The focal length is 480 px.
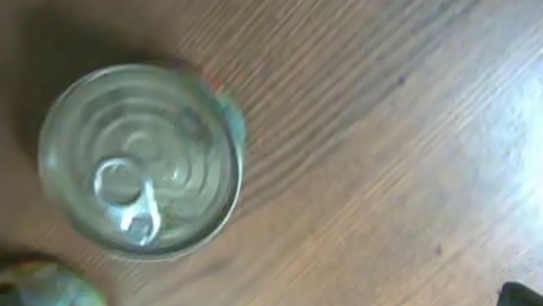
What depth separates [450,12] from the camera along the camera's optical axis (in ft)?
0.61

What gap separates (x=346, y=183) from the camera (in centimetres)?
21.1

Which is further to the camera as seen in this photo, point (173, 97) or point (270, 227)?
point (270, 227)

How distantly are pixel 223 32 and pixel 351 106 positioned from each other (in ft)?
0.20

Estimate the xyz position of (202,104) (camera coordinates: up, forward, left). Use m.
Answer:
(0.017, 0.169, 0.025)

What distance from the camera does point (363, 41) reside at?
0.629 feet

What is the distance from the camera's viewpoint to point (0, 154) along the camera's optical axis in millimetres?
212

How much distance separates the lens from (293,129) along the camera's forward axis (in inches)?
8.04

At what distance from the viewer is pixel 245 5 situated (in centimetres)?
18.9

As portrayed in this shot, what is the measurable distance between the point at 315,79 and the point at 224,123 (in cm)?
4.8

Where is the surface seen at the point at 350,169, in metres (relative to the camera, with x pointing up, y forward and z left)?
(-0.007, 0.209, -0.034)

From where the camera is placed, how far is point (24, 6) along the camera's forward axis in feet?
0.63

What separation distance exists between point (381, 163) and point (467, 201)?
43 millimetres

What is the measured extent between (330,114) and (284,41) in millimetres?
36

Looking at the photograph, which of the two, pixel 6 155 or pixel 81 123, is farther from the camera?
pixel 6 155

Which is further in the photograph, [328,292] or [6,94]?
[328,292]

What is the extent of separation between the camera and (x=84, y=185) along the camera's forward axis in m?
0.18

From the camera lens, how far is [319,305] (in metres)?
0.23

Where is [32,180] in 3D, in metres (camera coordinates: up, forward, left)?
(-0.013, 0.216, 0.110)

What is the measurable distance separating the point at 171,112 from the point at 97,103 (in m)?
0.03

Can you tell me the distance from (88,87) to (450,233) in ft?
0.54

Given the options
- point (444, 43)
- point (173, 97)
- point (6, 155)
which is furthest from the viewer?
point (6, 155)

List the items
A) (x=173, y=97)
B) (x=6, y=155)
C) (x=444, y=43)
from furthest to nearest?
1. (x=6, y=155)
2. (x=444, y=43)
3. (x=173, y=97)
